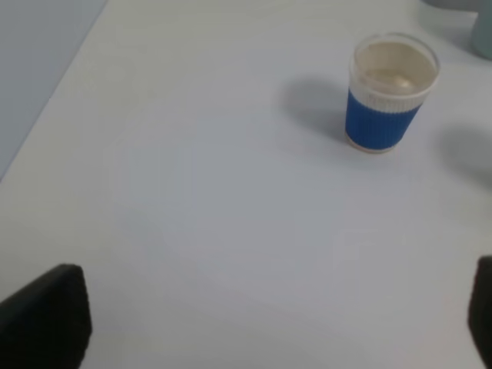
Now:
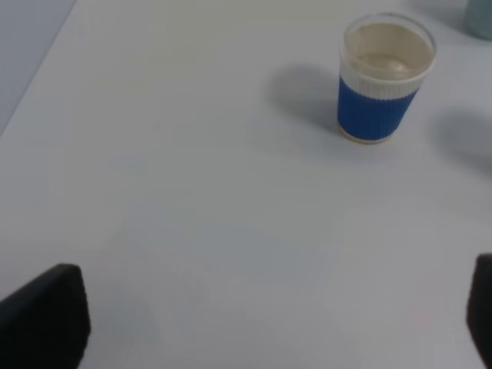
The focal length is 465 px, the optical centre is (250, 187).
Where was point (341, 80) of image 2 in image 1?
[350, 93]
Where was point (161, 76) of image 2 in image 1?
[181, 82]
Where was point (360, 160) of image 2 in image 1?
[365, 168]
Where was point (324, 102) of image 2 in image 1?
[333, 113]
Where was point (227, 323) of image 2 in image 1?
[235, 312]
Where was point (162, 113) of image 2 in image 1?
[181, 117]
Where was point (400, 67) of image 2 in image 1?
[405, 83]
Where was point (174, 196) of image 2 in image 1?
[190, 194]
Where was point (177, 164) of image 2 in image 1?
[194, 165]
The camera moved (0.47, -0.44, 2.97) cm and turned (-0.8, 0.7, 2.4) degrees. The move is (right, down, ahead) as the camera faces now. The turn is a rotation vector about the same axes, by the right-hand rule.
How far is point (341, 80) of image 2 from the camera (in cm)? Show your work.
Match in image 1: (350, 93)
Lens distortion: small
With the camera's turn undone = (350, 93) rotated by (0.8, -0.7, -2.4) degrees = (340, 82)
Parallax in y = 82 − 80 = 2 px, too small to triangulate
Depth ≈ 37.9 cm
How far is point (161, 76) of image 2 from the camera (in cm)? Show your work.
Match in image 1: (181, 82)
Lens distortion: small
With the camera's turn undone = (181, 82) rotated by (0.8, -0.7, -2.4) degrees = (170, 78)
Parallax in x = 170 − 161 = 9 px, too small to triangulate
Depth ≈ 48.5 cm
